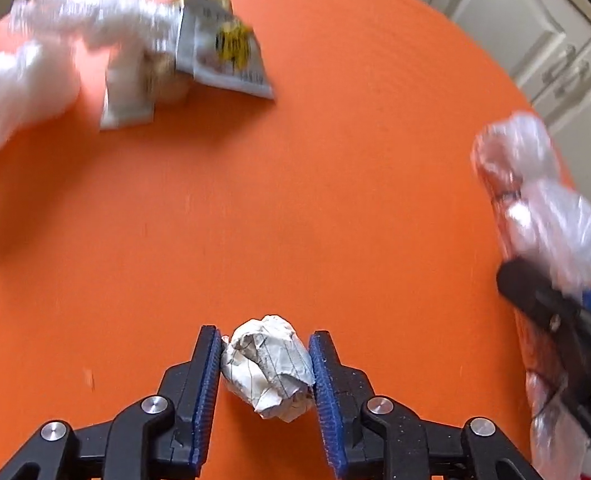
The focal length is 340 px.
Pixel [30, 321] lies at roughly 129 mm from the camera.
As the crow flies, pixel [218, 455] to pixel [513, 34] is 976 mm.
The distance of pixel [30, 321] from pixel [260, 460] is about 131 mm.
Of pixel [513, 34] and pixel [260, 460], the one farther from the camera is pixel [513, 34].
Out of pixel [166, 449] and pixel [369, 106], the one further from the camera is pixel [369, 106].
